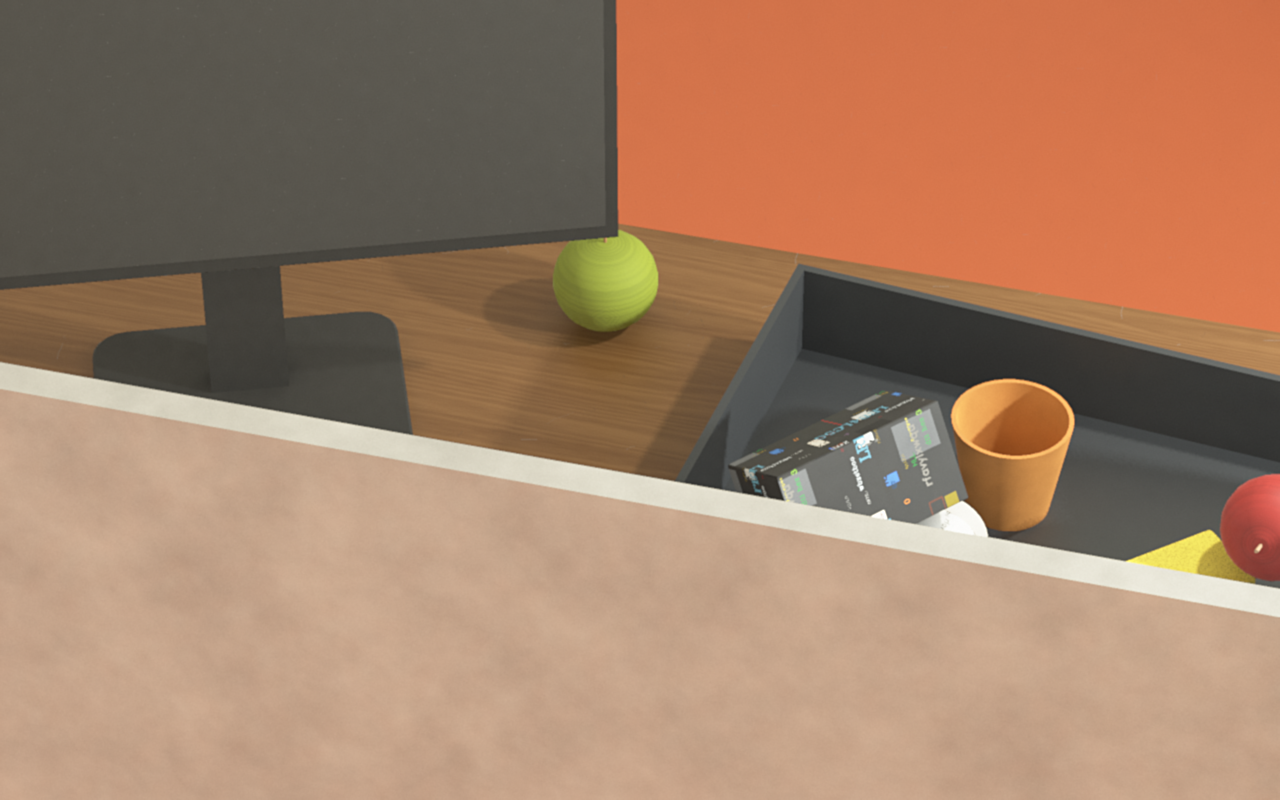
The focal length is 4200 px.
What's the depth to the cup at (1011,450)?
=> ~2.91 meters
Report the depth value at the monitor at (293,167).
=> ~2.85 meters
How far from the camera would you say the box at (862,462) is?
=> ~2.73 meters
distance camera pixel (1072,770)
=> ~2.14 meters
